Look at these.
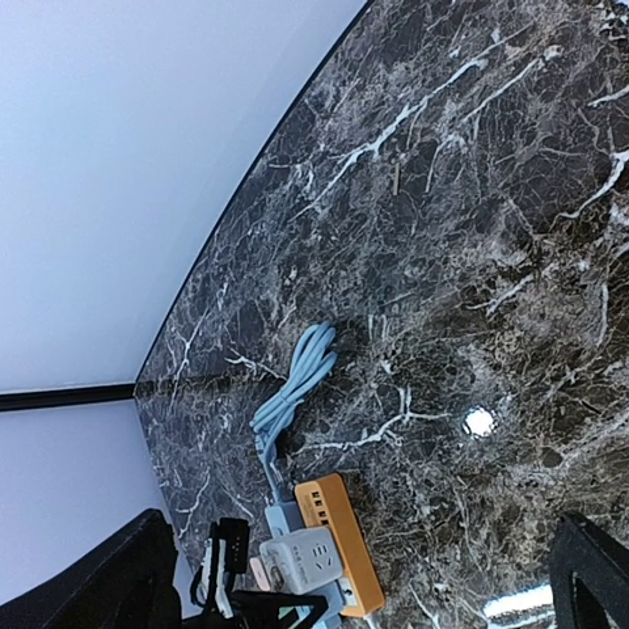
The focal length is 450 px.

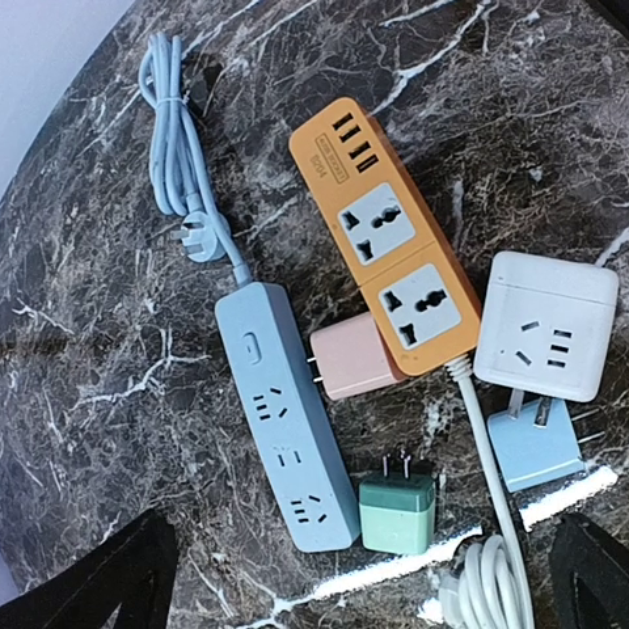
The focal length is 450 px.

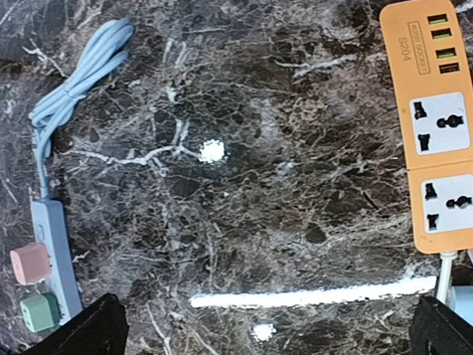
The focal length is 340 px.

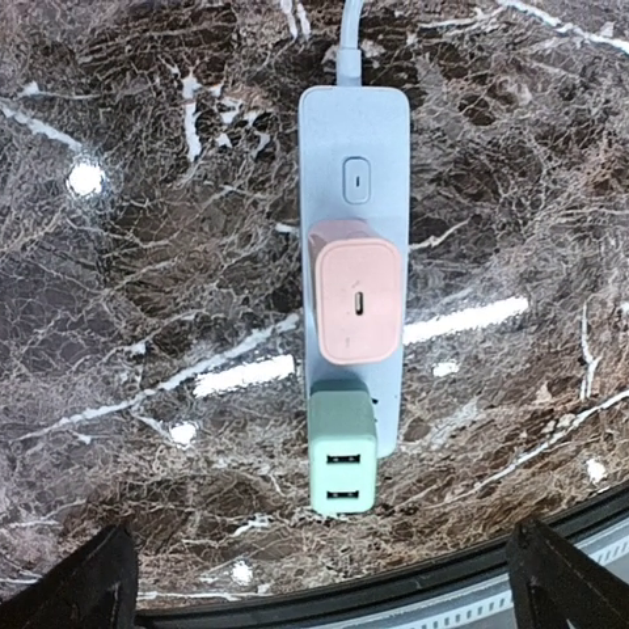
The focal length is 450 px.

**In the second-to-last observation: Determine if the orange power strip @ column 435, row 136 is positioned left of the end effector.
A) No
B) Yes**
A

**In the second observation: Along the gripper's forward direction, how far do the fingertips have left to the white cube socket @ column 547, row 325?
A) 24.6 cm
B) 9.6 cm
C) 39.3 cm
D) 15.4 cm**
B

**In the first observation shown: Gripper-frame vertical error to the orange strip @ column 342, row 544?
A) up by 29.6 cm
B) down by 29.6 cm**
B

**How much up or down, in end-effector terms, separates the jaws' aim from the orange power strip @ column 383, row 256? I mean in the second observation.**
Up by 1.5 cm

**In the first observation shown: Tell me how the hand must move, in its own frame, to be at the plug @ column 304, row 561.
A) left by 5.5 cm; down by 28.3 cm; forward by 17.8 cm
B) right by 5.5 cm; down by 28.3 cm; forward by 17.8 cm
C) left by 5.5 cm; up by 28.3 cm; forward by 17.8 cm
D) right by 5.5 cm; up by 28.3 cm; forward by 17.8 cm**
A

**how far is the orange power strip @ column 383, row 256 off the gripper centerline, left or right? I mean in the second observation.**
Right by 0.9 cm

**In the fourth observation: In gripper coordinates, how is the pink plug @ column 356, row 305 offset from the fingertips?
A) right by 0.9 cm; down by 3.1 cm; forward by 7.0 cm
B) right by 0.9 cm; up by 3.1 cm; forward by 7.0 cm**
B

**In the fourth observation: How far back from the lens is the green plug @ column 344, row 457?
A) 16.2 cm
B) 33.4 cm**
A

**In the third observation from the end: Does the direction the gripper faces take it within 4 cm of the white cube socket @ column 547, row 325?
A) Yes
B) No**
B

